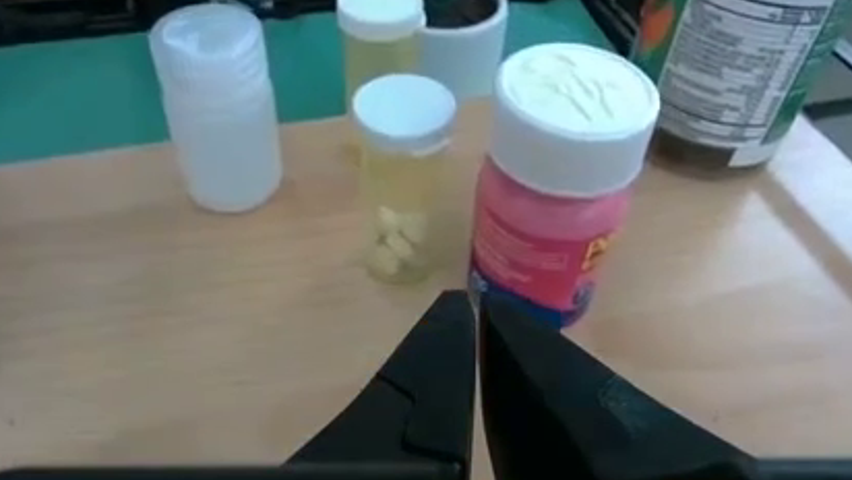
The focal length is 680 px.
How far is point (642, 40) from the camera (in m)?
0.24
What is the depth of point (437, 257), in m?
0.21
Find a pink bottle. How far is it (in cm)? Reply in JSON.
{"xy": [577, 96], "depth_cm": 15.0}
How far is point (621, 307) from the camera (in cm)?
20.5
